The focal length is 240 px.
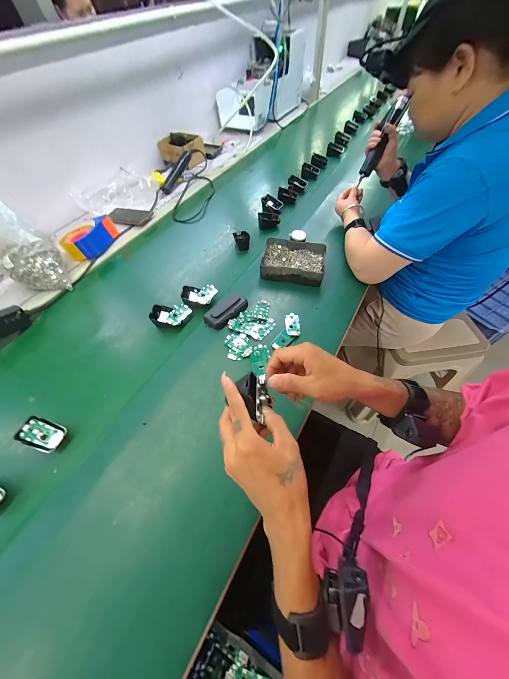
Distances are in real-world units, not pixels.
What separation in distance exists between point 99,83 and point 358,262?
1.387 metres

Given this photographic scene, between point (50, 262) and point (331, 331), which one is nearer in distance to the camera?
point (331, 331)

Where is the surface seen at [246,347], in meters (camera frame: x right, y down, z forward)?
(-0.018, 0.018, 0.521)

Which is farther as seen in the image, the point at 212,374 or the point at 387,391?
the point at 212,374

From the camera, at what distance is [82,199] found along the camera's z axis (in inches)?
32.85

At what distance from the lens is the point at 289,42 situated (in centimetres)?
112.7

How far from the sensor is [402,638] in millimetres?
206

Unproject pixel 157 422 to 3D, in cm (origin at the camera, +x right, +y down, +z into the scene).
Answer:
(-17.4, 14.9, 43.9)

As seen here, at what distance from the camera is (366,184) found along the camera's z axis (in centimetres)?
89.6

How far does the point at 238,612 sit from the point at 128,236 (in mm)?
968

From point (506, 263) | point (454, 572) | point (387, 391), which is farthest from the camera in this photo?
point (506, 263)

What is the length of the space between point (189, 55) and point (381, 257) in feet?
3.648

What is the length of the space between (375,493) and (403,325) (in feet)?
1.647

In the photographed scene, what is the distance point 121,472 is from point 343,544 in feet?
1.242

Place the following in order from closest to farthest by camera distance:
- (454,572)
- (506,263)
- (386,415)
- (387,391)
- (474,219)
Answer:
1. (454,572)
2. (387,391)
3. (386,415)
4. (474,219)
5. (506,263)

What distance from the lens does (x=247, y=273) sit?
665 mm

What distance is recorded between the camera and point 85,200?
83.7cm

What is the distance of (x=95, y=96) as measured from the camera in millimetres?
1097

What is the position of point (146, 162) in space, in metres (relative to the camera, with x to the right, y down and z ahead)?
(-0.586, -0.962, 1.326)

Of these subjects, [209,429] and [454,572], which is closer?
[454,572]

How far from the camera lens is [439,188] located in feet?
1.510

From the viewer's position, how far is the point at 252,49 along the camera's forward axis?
1.224 m

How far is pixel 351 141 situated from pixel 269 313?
3.676 feet
